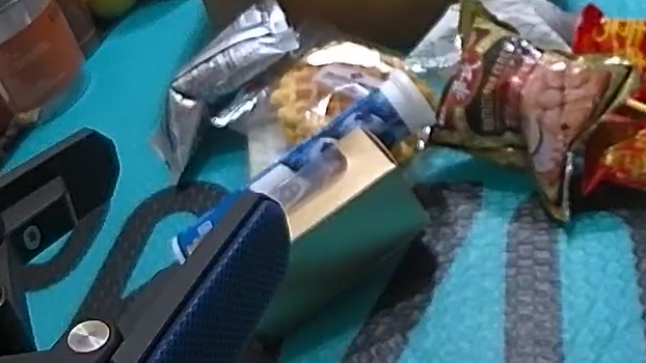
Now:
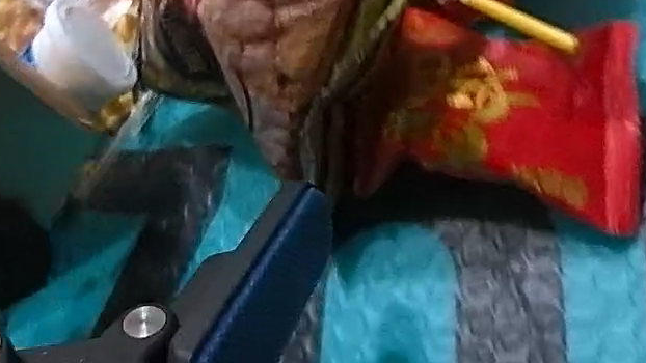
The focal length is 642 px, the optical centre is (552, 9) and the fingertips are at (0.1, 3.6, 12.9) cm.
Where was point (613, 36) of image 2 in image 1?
out of view
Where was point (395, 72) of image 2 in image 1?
[604, 132]
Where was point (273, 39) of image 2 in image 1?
[561, 108]
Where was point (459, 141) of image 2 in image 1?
[638, 163]
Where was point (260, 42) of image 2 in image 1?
[554, 108]
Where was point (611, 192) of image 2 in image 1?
out of view
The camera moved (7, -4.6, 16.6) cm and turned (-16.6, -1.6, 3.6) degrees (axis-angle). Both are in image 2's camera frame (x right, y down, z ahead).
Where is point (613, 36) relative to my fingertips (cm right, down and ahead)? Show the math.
Match in image 1: out of view, so can't triangulate
Depth ≈ 15.6 cm
Right of the camera = (x - centre x) * depth / focal length = (613 - 552) * 15.6 / 642 = 1.5 cm
Down from the camera = (y - centre y) * depth / focal length = (36 - 9) * 15.6 / 642 = 0.7 cm
Offset = (right, down, depth) - fingertips = (1.5, 0.7, 15.6) - (0.1, 3.6, 12.9) = (1.4, -2.9, 2.7) cm
Is that point where the fingertips would close? no
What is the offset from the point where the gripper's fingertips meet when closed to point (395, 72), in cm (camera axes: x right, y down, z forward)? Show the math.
Match in image 1: (604, 132)
Lens distortion: small
Corrected for the turn = (604, 132) rotated by (16.6, 1.6, -3.6) degrees = (623, -60)
Shift in x = 623 - 395 = 228 px
Pixels from centre = 623 - 552 = 71 px
Depth = (focal length * move right - pixels from centre * move ahead) / shift = (642 * 7 - 71 * 16.6) / 228 = (4494 - 1178.6) / 228 = 3315.4 / 228 = 14.5 cm
Right of the camera = (x - centre x) * depth / focal length = (395 - 552) * 14.5 / 642 = -3.5 cm
Down from the camera = (y - centre y) * depth / focal length = (72 - 9) * 14.5 / 642 = 1.4 cm
Offset = (right, down, depth) - fingertips = (-3.5, 1.4, 14.5) - (0.1, 3.6, 12.9) = (-3.6, -2.2, 1.6) cm
Is that point where the fingertips would close? no
